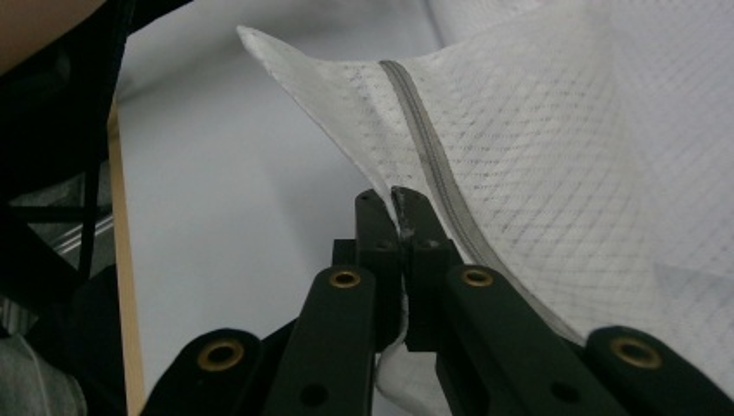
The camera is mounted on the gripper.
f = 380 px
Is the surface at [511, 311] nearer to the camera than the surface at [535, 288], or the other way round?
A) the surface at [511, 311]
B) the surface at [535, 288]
A)
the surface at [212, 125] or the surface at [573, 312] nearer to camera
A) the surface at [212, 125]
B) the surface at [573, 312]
B)
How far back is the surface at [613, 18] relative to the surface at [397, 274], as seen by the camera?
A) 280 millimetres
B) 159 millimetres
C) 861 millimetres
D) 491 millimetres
B)
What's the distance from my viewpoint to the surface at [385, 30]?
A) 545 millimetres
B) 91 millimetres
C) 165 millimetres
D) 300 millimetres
D)
